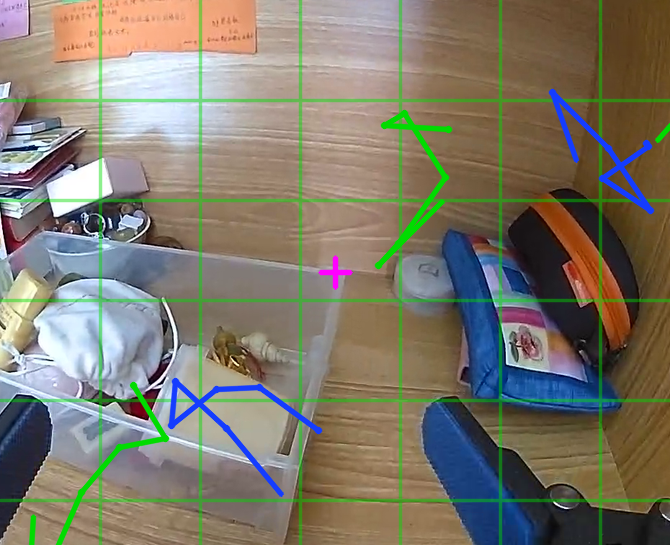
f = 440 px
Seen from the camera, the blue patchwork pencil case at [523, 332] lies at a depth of 0.289 m.
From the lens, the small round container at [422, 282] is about 0.404 m away.
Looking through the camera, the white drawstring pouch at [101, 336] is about 0.225 m away.
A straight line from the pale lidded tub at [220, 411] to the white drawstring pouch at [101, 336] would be 0.087 m long.
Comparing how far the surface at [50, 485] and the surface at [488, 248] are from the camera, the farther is the surface at [488, 248].
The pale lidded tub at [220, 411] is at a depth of 0.200 m.
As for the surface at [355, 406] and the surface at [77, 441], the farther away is the surface at [355, 406].
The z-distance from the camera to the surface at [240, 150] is 0.398 m.
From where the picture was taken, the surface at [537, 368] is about 0.275 m away.
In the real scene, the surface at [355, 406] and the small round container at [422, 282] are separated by 0.147 m, point to point.
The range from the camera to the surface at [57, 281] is 0.340 m.
